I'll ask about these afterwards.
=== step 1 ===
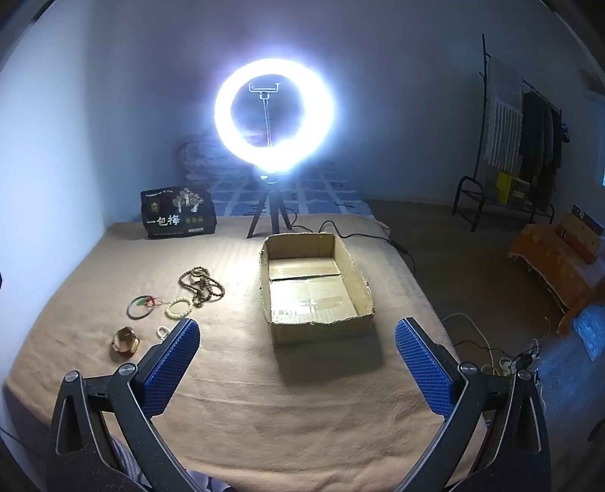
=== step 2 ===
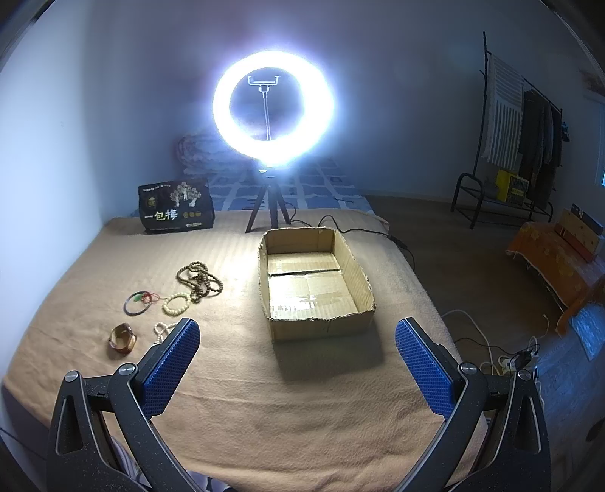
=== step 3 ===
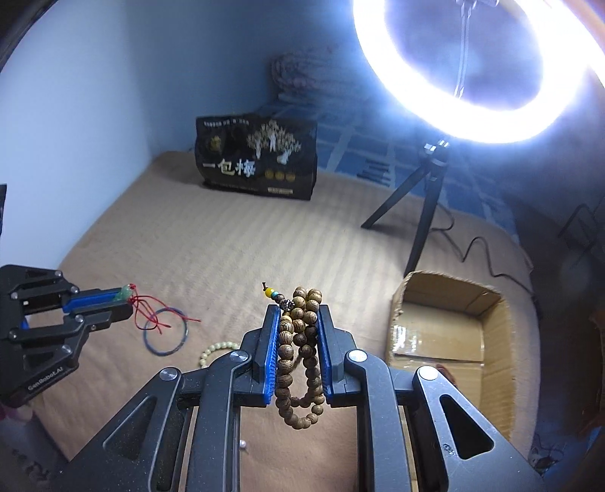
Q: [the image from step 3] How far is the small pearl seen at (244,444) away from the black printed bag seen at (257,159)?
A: Around 16.9 inches.
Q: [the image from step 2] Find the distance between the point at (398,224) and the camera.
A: Roughly 56.8 inches from the viewpoint.
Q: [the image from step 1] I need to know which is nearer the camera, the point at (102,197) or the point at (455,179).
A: The point at (102,197), it seems.
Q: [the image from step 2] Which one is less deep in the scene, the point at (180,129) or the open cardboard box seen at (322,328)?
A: The open cardboard box seen at (322,328), I think.
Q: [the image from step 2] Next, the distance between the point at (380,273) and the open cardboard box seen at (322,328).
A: Roughly 9.4 inches.
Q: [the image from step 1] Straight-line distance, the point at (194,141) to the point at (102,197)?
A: Around 26.6 inches.
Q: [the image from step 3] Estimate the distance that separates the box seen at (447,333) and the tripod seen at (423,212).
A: The distance is about 6.6 inches.
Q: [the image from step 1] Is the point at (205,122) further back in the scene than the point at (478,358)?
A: yes
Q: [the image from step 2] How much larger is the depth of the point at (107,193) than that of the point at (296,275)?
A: It's 6.8 inches deeper.
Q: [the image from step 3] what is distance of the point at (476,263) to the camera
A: Its depth is about 13.2 inches.
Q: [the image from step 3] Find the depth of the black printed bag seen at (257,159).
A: Its depth is about 15.5 inches.
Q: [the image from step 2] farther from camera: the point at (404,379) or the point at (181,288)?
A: The point at (181,288) is deeper.
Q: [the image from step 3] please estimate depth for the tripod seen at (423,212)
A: Around 10.9 inches.
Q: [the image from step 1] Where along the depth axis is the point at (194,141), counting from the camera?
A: Depth: 44.1 inches.
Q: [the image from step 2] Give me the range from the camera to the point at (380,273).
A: Roughly 19.6 inches.
